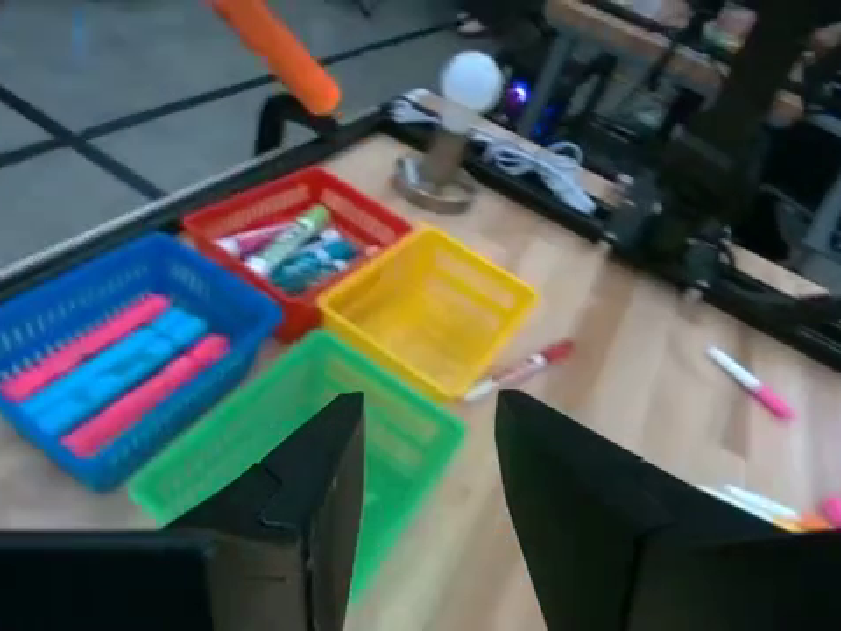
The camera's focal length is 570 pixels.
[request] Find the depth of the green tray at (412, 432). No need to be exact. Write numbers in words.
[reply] Fourteen inches.
